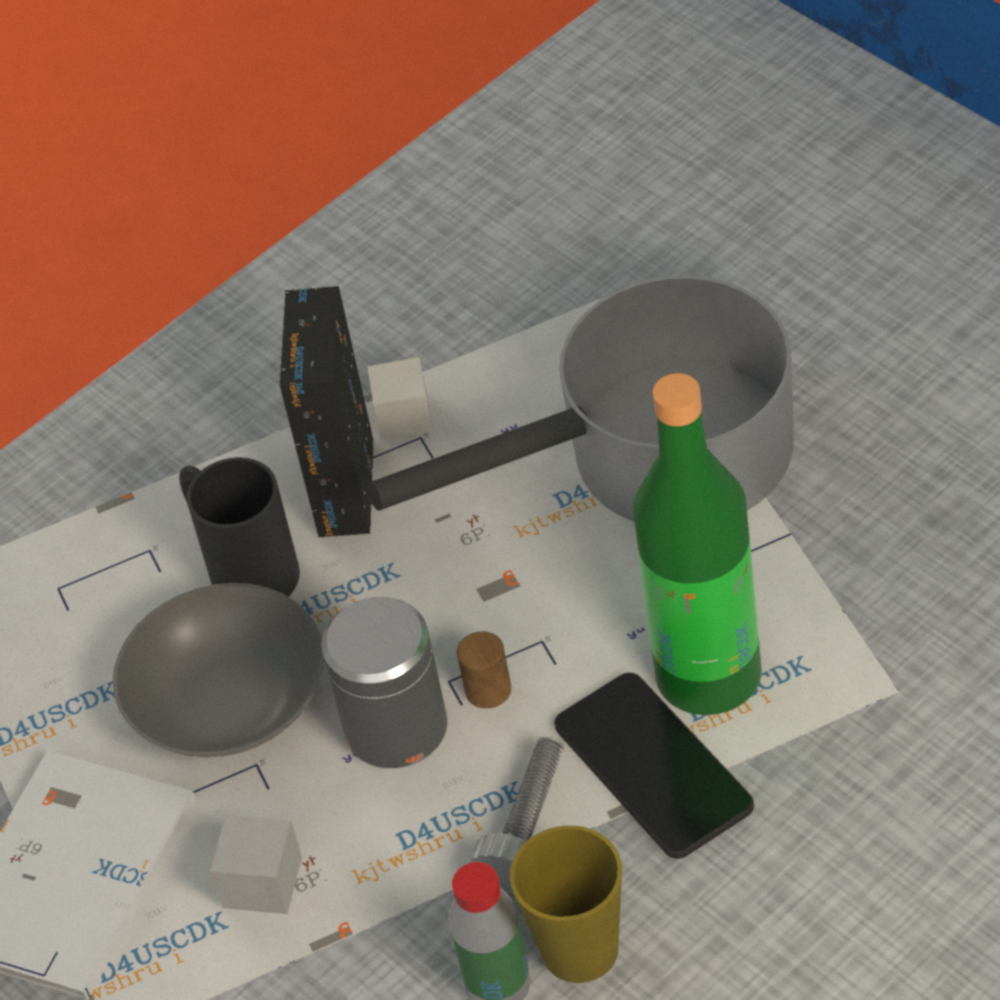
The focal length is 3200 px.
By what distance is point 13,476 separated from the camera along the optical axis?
97.57 inches

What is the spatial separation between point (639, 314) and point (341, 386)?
25.7 cm

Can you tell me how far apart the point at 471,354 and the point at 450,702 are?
336mm

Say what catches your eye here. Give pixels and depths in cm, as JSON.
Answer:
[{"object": "book", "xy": [79, 868], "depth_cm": 222.0}, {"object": "cylinder", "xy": [484, 669], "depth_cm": 224.3}]

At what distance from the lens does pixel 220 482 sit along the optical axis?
2.34m

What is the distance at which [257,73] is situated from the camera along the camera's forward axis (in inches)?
144.52

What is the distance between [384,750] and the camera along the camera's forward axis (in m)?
2.23

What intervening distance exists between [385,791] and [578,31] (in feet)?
2.58

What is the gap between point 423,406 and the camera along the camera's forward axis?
7.986 feet

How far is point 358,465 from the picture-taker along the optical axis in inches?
92.83

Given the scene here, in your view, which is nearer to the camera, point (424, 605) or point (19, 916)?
point (19, 916)

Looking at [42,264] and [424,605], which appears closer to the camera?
[424,605]

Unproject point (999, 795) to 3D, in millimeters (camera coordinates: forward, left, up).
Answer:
(2184, -340, -201)

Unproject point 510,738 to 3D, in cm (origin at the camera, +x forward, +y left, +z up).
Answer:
(226.1, -0.7, -16.8)

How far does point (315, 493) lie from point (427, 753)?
0.23 metres

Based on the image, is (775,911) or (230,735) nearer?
(775,911)

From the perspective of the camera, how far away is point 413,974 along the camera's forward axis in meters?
2.15

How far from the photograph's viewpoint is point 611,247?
2560 millimetres
